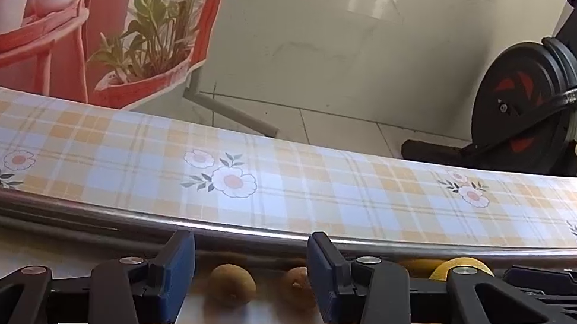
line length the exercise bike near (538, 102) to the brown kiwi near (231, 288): 1201 mm.
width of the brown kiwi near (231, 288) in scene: 29 mm.
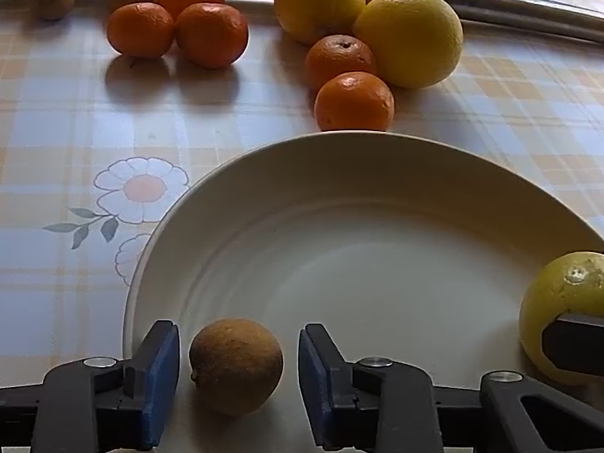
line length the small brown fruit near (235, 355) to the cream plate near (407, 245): 108 mm.
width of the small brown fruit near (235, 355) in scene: 24 mm.
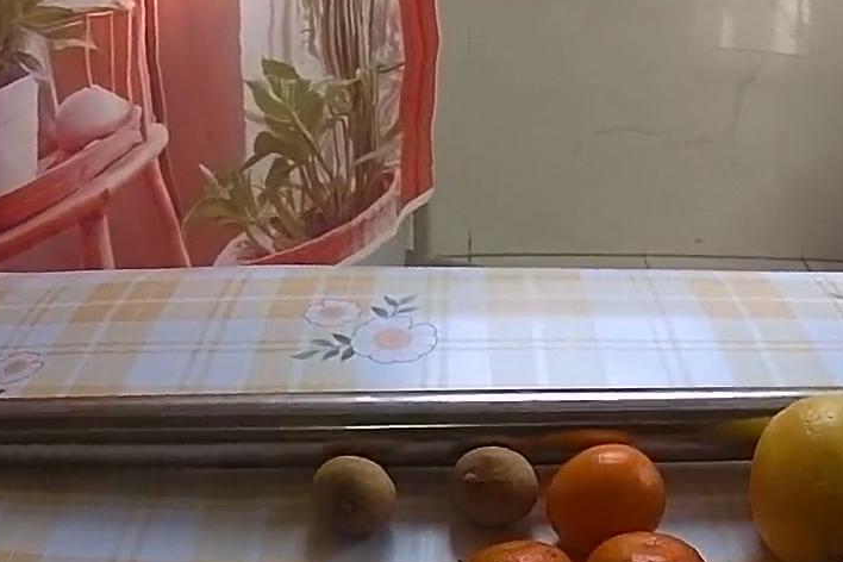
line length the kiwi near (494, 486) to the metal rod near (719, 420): 88 mm.
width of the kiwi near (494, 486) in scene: 28 mm.
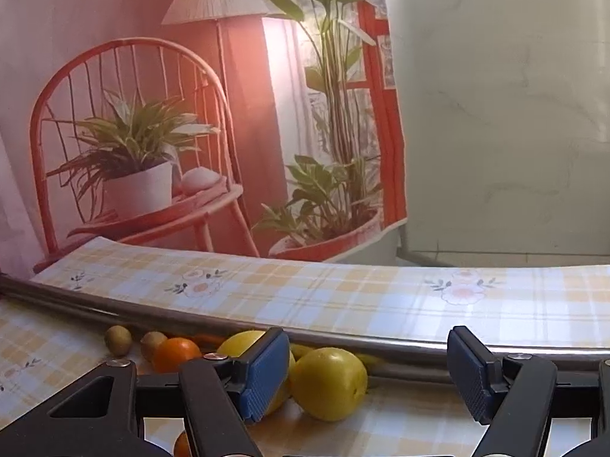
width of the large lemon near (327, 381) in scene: 45 mm.
